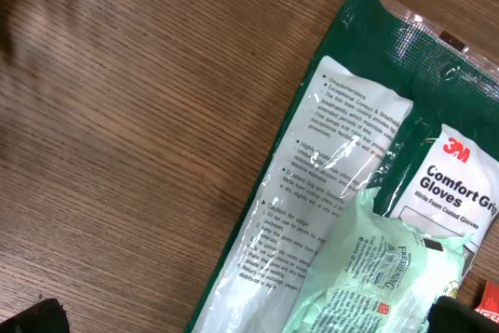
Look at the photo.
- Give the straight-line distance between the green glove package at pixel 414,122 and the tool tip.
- 13.9 cm
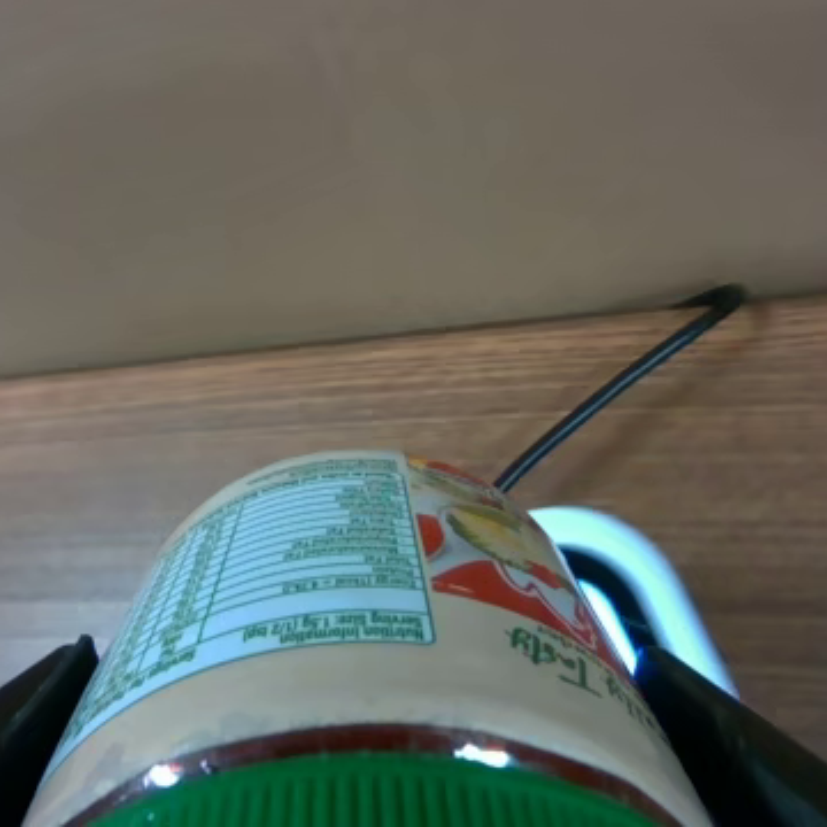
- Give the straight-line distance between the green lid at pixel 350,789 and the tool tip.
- 4.0 cm
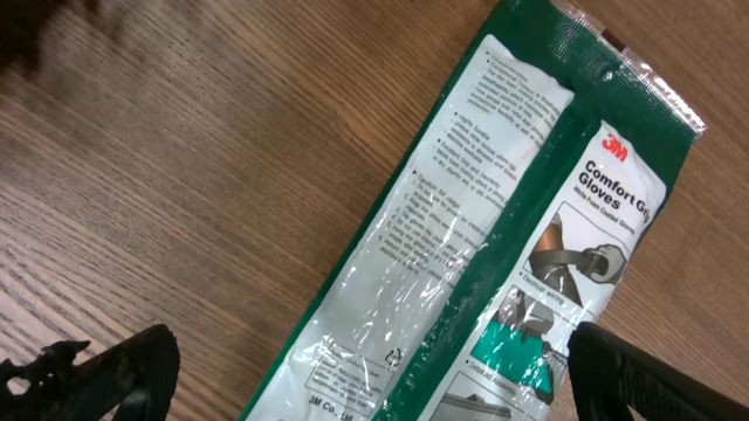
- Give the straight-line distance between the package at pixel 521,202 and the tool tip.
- 11.5 cm
